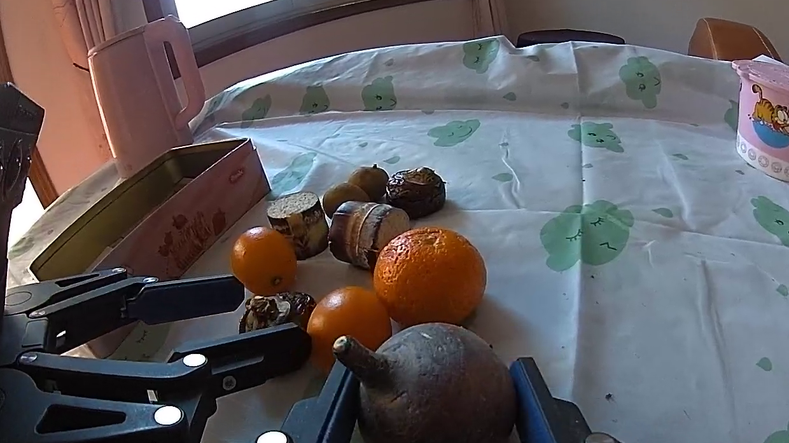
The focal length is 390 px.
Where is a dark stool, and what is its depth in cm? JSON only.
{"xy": [599, 35], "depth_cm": 170.2}
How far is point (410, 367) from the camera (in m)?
0.096
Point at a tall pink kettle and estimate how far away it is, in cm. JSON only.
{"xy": [142, 110], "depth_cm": 40.6}
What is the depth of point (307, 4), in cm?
129.7
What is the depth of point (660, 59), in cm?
31.6
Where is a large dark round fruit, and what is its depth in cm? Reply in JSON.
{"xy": [436, 417], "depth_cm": 8.9}
